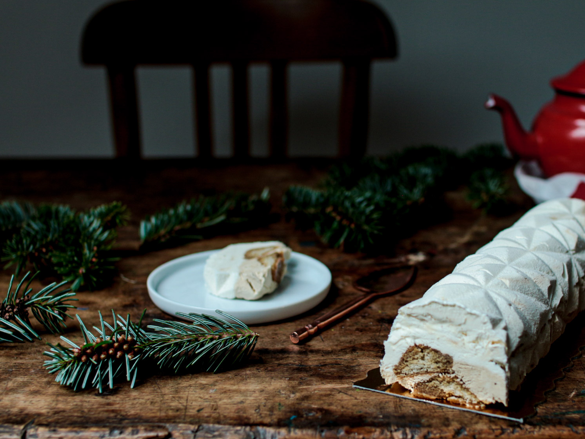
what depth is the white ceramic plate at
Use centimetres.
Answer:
About 72.0 cm.
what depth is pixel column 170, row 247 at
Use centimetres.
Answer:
About 87.8 cm.
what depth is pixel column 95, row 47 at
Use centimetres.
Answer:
About 118.3 cm.
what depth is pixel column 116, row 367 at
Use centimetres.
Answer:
About 65.2 cm.
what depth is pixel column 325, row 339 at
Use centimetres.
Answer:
About 71.3 cm.
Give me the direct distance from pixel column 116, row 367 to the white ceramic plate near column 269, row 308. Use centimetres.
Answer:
About 13.0 cm.
